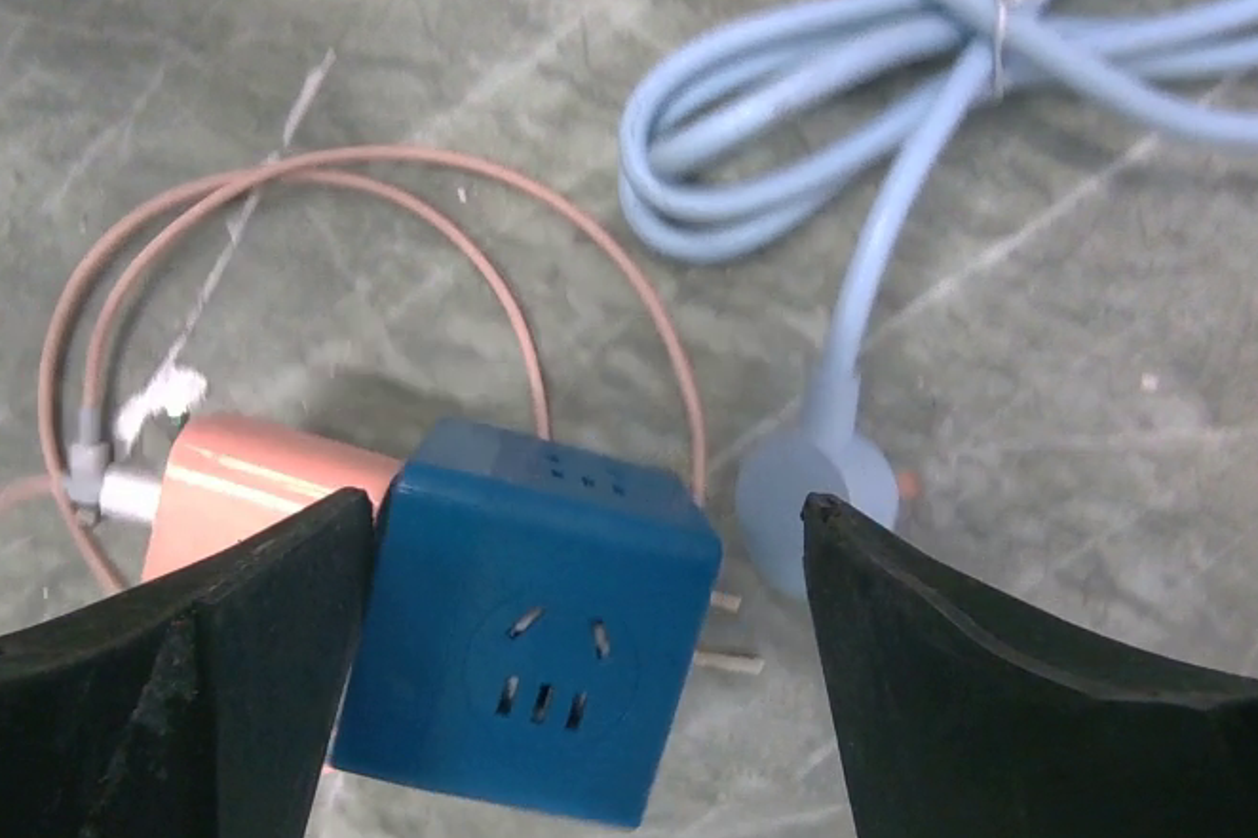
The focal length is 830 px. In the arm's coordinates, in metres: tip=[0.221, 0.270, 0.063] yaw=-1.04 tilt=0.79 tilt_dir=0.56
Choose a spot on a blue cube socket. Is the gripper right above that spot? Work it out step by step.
Blue cube socket: pixel (550, 542)
Where the gripper would land: (585, 508)
Error right in the image: about -0.006 m
Error up in the image: about -0.004 m
Image right, in the arm's axes = (cos(yaw), sin(yaw)) = (cos(-1.04), sin(-1.04)) = (0.506, -0.862)
Image up, in the arm's axes = (-sin(yaw), cos(yaw)) = (0.862, 0.506)
Move = error right * image right + error up * image up = -0.006 * (0.506, -0.862) + (-0.004) * (0.862, 0.506) = (-0.006, 0.003) m
Goal = tip + move = (0.221, 0.270) + (-0.006, 0.003) = (0.215, 0.273) m
Length of the move = sqrt((-0.006)^2 + 0.003^2) = 0.007 m
Lined up (within 0.02 m)? 0.007 < 0.02, so yes
